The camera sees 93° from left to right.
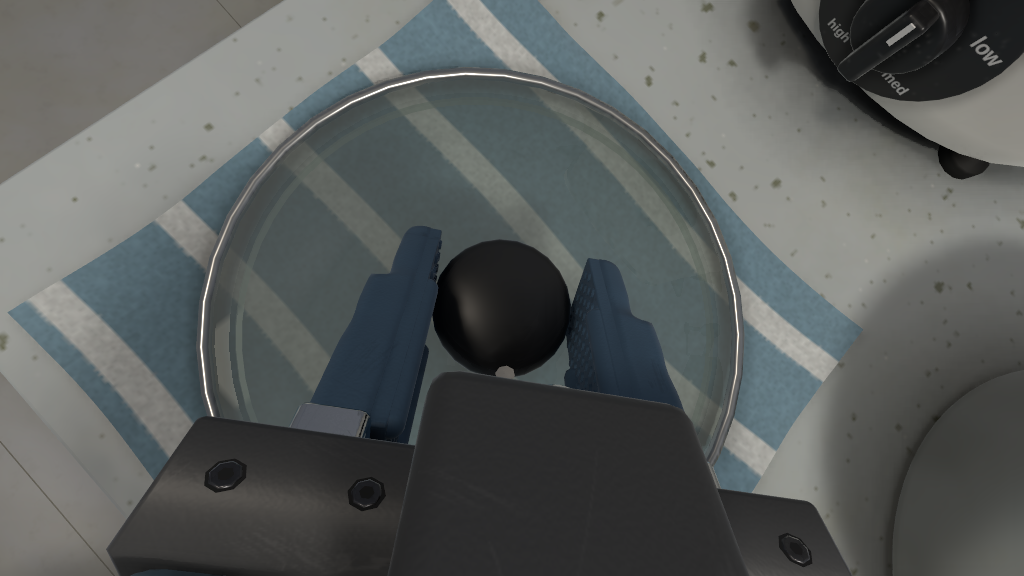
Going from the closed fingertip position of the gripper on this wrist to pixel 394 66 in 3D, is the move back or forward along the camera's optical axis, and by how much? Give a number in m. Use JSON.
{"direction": "forward", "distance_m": 0.049}

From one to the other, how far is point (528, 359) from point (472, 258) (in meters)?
0.034

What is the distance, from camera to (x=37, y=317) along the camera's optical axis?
0.176 m

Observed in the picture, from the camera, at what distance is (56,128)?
0.946 metres

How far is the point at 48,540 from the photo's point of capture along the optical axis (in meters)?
0.846

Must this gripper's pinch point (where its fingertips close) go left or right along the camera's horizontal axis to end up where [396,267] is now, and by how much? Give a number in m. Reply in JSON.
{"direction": "left", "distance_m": 0.028}

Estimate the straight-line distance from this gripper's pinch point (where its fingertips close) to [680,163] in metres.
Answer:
0.110

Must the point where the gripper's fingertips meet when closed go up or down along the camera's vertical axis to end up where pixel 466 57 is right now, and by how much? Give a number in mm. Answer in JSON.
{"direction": "up", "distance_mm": 97}

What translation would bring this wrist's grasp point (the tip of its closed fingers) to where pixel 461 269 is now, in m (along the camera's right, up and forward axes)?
(-0.013, 0.003, -0.015)

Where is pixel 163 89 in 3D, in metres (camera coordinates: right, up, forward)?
(-0.138, 0.079, 0.195)

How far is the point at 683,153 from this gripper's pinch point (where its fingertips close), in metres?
0.114

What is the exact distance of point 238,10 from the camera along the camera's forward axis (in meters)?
1.027

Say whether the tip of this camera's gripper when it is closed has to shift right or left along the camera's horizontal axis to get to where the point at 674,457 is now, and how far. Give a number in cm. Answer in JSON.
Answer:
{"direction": "right", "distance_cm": 1.9}

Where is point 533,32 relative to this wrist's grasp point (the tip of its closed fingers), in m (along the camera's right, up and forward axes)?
(0.011, 0.111, 0.059)

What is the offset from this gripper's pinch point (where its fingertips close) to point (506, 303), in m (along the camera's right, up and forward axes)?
(0.000, -0.007, -0.017)

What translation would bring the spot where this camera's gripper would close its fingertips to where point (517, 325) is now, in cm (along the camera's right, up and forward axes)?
(0.3, -1.3, -1.7)

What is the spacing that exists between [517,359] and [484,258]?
0.101 feet

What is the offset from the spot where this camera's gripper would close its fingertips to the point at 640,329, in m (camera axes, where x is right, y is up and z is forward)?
(0.034, -0.013, -0.034)

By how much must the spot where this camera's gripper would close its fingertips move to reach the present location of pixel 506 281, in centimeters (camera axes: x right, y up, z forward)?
(0.0, -0.1, -1.6)

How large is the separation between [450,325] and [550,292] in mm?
31
